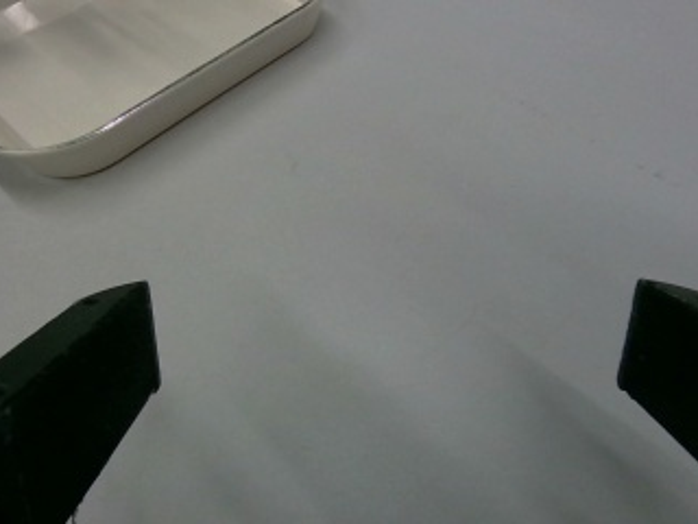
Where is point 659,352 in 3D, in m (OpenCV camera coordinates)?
(0.052, 0.015, 0.080)

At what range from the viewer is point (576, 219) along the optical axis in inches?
5.60

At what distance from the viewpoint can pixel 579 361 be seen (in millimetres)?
117

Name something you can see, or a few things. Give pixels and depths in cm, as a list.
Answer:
- tray (153, 116): 16.0 cm

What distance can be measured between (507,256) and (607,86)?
91mm

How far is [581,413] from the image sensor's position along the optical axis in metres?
0.110

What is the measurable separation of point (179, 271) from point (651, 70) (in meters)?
0.185

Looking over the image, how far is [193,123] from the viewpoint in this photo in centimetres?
17.6

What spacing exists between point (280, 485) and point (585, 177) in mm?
127

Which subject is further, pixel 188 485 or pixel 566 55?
pixel 566 55

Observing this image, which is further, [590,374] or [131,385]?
[590,374]

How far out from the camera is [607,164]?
0.154 meters

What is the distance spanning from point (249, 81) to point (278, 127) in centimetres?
3.2

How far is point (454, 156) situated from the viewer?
159 mm

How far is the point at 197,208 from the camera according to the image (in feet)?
0.498

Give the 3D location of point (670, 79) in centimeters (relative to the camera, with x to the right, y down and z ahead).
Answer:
(12.0, -6.8, 17.6)

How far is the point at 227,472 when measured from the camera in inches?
4.19
